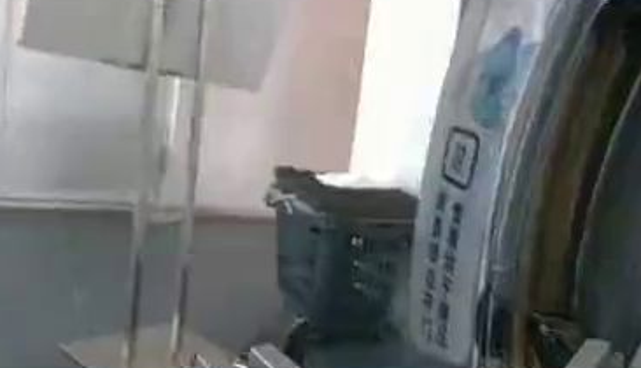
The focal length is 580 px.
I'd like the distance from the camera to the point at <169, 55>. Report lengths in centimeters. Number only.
122.9

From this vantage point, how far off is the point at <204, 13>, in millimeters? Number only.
1223

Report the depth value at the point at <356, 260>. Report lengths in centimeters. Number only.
156.2

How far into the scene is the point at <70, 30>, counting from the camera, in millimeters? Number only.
1133

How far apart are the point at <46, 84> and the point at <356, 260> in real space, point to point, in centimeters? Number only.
174.5

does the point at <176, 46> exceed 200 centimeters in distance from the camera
no

